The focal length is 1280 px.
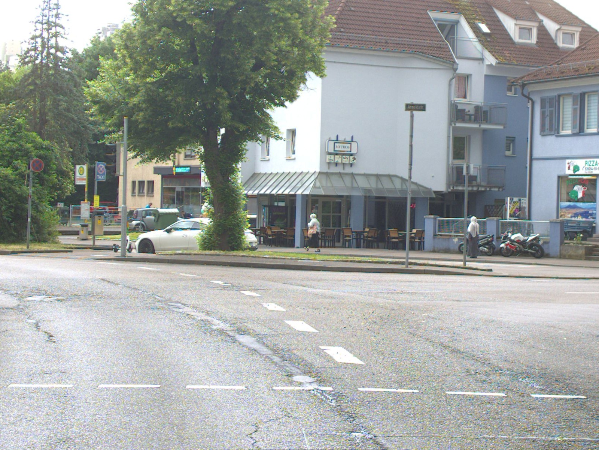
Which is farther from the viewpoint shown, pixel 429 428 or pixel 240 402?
pixel 240 402

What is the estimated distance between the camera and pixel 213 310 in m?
18.2

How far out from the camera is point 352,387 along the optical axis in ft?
35.0

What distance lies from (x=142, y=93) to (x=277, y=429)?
30612 millimetres

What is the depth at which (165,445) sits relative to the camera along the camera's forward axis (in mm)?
7970

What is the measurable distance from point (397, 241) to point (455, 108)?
22.4ft

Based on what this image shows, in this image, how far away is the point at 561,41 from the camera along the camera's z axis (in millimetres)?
63010

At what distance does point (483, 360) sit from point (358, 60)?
44.4 meters

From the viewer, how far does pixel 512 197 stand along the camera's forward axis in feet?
200

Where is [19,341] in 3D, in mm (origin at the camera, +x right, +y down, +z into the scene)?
(-3007, 1243, 13776)

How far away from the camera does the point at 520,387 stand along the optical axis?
11261 millimetres

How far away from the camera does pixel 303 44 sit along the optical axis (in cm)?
3789

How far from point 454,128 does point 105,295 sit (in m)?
39.3

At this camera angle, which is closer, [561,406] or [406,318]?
[561,406]

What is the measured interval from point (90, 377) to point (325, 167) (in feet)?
151

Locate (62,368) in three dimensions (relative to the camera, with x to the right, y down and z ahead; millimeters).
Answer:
(-2145, 1287, 11611)

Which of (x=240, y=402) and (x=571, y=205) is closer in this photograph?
(x=240, y=402)

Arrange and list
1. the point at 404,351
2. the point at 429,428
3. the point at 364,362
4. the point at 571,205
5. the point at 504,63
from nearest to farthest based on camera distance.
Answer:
1. the point at 429,428
2. the point at 364,362
3. the point at 404,351
4. the point at 571,205
5. the point at 504,63

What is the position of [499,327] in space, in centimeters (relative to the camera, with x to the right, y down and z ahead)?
(268, 137, 1721)

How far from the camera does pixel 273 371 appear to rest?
38.0ft

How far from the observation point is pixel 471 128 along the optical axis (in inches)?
2360

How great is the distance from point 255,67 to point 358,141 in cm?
2022

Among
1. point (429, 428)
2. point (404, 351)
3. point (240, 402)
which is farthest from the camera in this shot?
point (404, 351)
